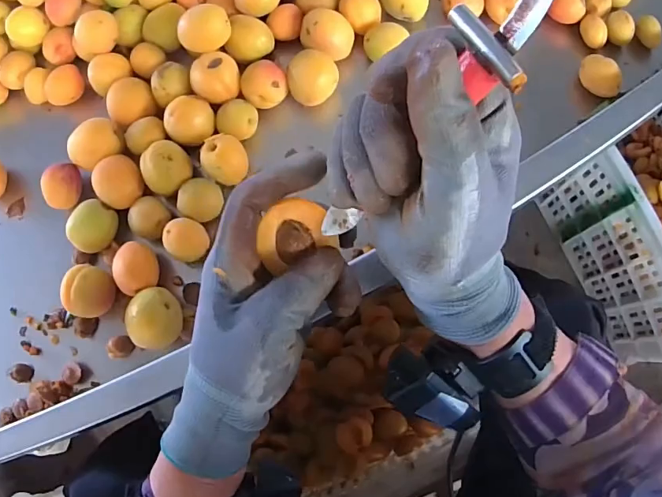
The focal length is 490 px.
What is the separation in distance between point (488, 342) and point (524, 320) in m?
0.023

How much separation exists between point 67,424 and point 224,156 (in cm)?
25.1

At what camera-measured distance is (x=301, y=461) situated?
0.615m

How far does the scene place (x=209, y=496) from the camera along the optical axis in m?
0.248

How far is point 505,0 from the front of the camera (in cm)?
38.9

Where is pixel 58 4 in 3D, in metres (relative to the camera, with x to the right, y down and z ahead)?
(-0.280, -0.256, 0.401)

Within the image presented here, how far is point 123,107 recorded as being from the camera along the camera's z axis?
393 millimetres

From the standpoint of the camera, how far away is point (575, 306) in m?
0.327

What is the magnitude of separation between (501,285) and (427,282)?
0.139 ft

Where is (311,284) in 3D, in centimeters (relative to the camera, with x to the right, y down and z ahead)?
(-1.0, 1.8, 23.8)

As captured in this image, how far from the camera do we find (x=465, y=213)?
0.175 meters

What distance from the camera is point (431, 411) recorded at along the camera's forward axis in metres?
0.262

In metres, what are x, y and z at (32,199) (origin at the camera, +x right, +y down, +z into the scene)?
(-0.301, -0.047, 0.421)

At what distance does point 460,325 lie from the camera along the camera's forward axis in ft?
0.741

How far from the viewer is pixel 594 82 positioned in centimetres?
38.3

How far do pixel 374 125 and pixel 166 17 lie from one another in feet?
1.093
